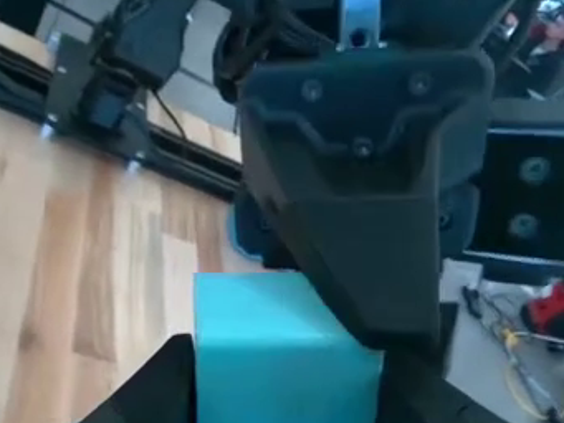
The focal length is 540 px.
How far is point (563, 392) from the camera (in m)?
3.314
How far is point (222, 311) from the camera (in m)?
0.099
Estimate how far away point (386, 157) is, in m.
0.130
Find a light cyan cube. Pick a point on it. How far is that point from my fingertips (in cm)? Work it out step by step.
Where the fingertips would meet: at (263, 364), depth ~ 10.9 cm
Light cyan cube: at (286, 370), depth ~ 9.1 cm
Forward = object depth - fingertip depth = 9.1 - 10.9 = -1.8 cm
Right of the fingertips ~ 0.2 cm
Down from the fingertips ~ -0.2 cm
Total distance = sqrt(forward**2 + right**2 + down**2) = sqrt((-1.8)**2 + 0.2**2 + (-0.2)**2) = 1.8 cm
